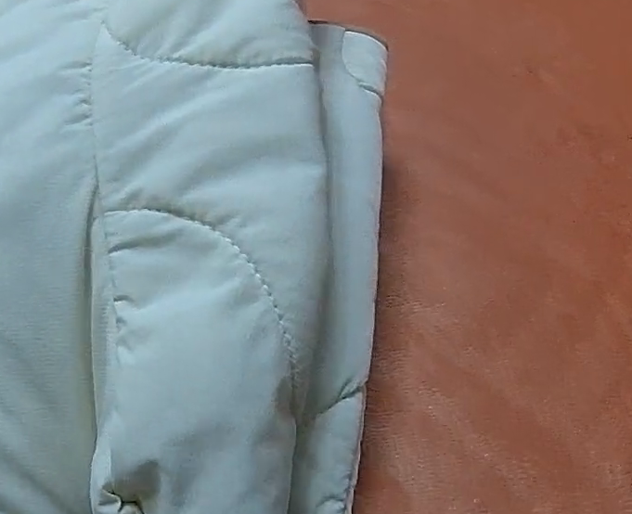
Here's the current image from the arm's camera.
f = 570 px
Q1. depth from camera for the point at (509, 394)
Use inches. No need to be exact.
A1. Depth: 6 inches.

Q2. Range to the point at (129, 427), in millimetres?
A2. Maybe 94 millimetres.

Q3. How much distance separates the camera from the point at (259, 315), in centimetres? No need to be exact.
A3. 10 centimetres.

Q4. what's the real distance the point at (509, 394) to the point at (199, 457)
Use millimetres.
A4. About 98 millimetres, straight-line.

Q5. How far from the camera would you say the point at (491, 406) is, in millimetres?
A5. Somewhere near 154 millimetres.

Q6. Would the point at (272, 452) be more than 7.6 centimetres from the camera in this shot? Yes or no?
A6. Yes.

